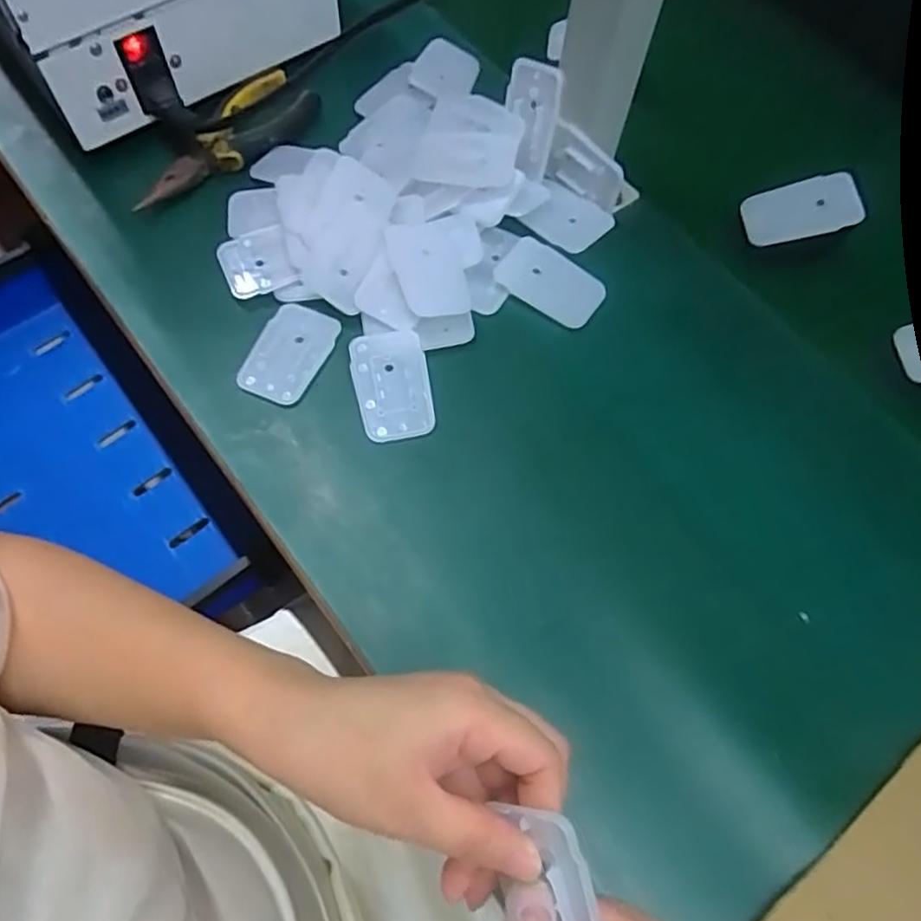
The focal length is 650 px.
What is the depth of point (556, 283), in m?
0.423
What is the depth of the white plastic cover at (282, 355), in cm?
40.9
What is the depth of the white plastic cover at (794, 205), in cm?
43.8
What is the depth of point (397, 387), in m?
0.393
